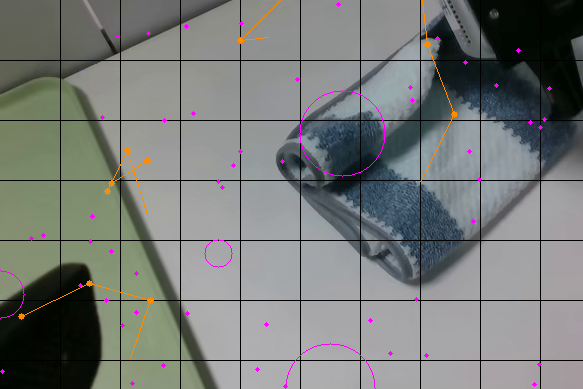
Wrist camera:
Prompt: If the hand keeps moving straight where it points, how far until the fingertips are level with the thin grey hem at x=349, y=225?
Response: 291 mm

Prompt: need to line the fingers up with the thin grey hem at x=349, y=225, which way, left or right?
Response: right

